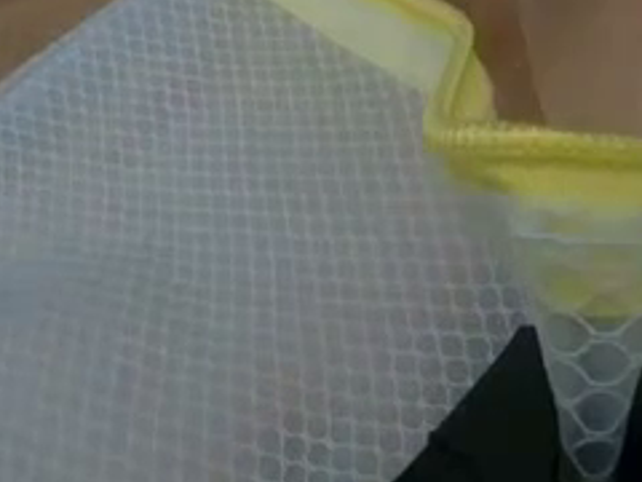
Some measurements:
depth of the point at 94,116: 23.3cm
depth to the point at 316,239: 19.3cm
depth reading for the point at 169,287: 20.1cm
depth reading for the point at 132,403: 18.7cm
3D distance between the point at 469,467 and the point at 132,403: 13.0cm
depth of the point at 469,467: 6.8cm
